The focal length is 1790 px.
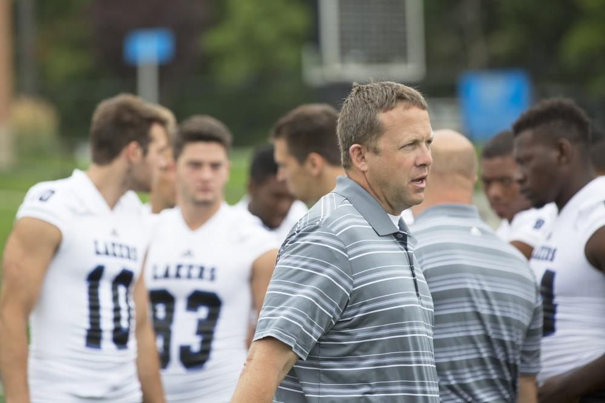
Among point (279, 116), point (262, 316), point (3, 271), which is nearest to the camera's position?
point (262, 316)

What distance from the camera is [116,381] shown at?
8391 mm

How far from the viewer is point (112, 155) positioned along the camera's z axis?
29.2 feet

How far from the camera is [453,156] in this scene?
7.73m

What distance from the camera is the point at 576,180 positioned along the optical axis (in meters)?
8.64

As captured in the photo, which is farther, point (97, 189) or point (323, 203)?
point (97, 189)

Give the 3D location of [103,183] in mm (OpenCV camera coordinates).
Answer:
(-978, -86, 8773)

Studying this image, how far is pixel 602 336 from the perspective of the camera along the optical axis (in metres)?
8.16

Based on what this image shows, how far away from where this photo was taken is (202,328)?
9.45 metres

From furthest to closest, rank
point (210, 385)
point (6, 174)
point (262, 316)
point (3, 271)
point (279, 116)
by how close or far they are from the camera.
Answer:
point (279, 116) → point (6, 174) → point (210, 385) → point (3, 271) → point (262, 316)

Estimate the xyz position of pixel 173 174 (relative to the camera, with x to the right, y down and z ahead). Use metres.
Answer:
(-0.84, -0.17, 11.67)

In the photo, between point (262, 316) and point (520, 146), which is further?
point (520, 146)

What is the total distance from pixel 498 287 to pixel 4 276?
87.4 inches

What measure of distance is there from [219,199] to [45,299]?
2324mm

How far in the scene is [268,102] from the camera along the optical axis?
2950 inches

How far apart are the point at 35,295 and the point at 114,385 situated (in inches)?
28.8

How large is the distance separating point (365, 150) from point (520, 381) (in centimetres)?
221

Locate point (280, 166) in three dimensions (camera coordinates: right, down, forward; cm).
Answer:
(-12, -19, 954)

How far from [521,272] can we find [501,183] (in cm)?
394

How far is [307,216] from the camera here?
5.68 metres

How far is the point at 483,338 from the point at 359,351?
1.63m

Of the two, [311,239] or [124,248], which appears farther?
[124,248]

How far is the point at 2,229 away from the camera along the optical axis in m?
36.5
